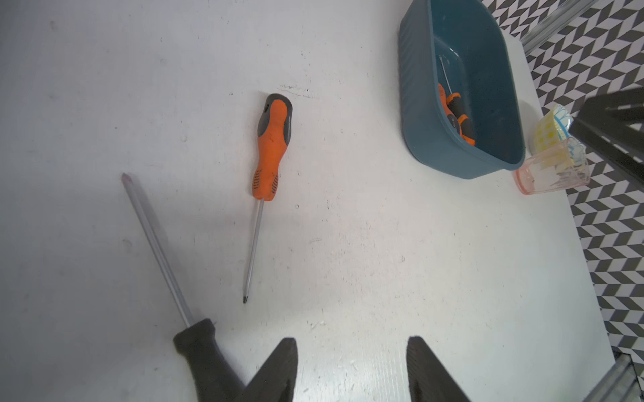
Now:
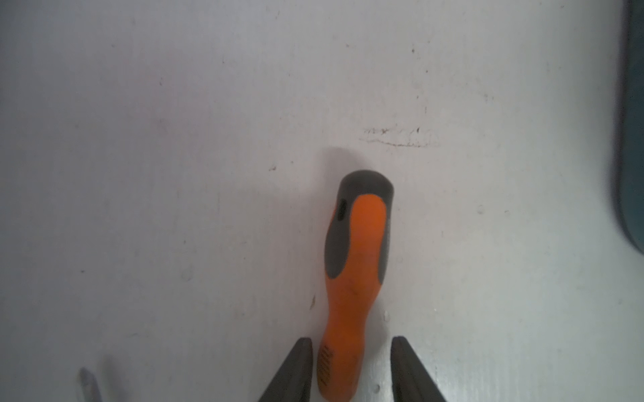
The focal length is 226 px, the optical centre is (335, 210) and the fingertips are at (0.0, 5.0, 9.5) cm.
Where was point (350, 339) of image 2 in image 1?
[270, 163]
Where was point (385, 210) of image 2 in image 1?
[287, 109]
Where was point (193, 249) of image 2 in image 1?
[187, 126]
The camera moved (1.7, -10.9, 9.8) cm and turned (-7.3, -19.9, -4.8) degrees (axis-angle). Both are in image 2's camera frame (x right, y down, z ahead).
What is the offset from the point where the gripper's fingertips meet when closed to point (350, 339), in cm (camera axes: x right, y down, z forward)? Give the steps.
Same point in image 1: (270, 163)
Lens distortion: small
With the camera's turn undone = (270, 163) rotated by (7.3, 19.9, 4.8) degrees = (355, 132)
Disparity in y = 132 - 339 = -207 px
Pixels from centre = 132 - 210 = -78 px
Depth = (focal length × move down - pixels from centre × move ahead) / disparity = (226 × (-10.9) - (-78) × 9.8) / (-207) = (-2463.4 - (-764.4)) / (-207) = -1699 / (-207) = 8.2 cm
Right of the camera ≈ 0.5 cm
Down from the camera ≈ 4.4 cm
Offset = (right, down, depth) - fingertips = (0.5, 4.4, 8.2) - (0.0, 5.0, 9.5) = (0.5, -0.6, -1.3) cm
Would the fingertips close on that exact spot? maybe
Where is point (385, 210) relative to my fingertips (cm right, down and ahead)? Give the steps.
Same point in image 1: (287, 109)
Lens distortion: small, but non-square pixels can throw off triangulation
Estimated depth ≈ 8.3 cm
Right of the camera = (x - centre x) × depth / focal length = (385 - 335) × 8.3 / 226 = 1.8 cm
Down from the camera = (y - centre y) × depth / focal length = (210 - 210) × 8.3 / 226 = 0.0 cm
Offset = (right, down, depth) - fingertips = (1.8, 0.0, 8.3) - (0.0, 5.0, 9.5) = (1.8, -5.0, -1.2) cm
Would the fingertips close on that exact spot? no
